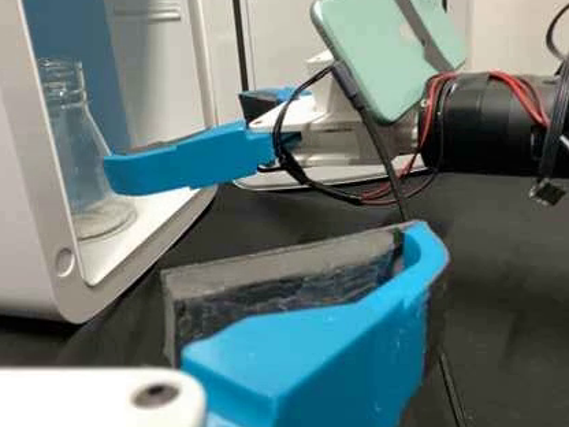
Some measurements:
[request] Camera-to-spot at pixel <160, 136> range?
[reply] I'd say 620 mm.
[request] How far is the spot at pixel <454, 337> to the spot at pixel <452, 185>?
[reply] Looks like 256 mm.
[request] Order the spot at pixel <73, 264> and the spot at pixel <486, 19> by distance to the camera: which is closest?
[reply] The spot at pixel <73, 264> sits closer.
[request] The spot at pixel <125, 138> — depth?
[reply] Close to 618 mm.
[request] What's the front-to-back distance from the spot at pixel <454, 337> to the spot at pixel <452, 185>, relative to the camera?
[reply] by 222 mm
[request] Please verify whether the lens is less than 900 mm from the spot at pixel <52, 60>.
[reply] Yes.
